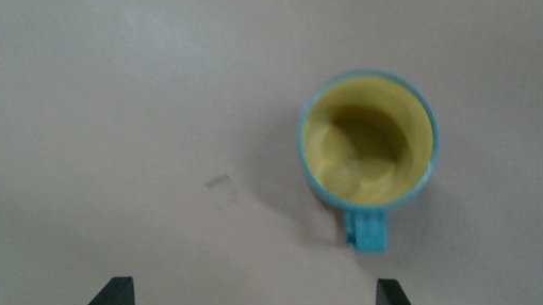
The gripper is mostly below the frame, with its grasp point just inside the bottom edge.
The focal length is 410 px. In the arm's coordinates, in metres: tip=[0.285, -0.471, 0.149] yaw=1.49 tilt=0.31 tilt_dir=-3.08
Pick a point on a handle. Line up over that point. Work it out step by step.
Handle: at (364, 226)
Going straight down, the gripper lands at: (278, 271)
Offset right in the picture: about 0.061 m
Offset up in the picture: about 0.032 m
Picture right, in the arm's axes = (cos(yaw), sin(yaw)) = (cos(1.49), sin(1.49)) = (0.081, 0.997)
Picture up, in the arm's axes = (-sin(yaw), cos(yaw)) = (-0.997, 0.081)
Move = offset right * picture right + offset up * picture up = 0.061 * (0.081, 0.997) + 0.032 * (-0.997, 0.081) = (-0.027, 0.063) m
New position = tip + move = (0.285, -0.471) + (-0.027, 0.063) = (0.258, -0.408) m
Length of the move = sqrt((-0.027)^2 + 0.063^2) = 0.069 m
Lined up before moving (within 0.02 m)? 0.069 >= 0.02, so no
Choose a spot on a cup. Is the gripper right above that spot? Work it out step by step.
Cup: at (366, 135)
Going straight down, the gripper lands at: (278, 271)
Offset right in the picture: about 0.074 m
Offset up in the picture: about 0.105 m
Picture right, in the arm's axes = (cos(yaw), sin(yaw)) = (cos(1.49), sin(1.49)) = (0.081, 0.997)
Picture up, in the arm's axes = (-sin(yaw), cos(yaw)) = (-0.997, 0.081)
Move = offset right * picture right + offset up * picture up = 0.074 * (0.081, 0.997) + 0.105 * (-0.997, 0.081) = (-0.099, 0.082) m
New position = tip + move = (0.285, -0.471) + (-0.099, 0.082) = (0.186, -0.389) m
Length of the move = sqrt((-0.099)^2 + 0.082^2) = 0.129 m
Lined up (within 0.02 m)? 0.129 >= 0.02, so no
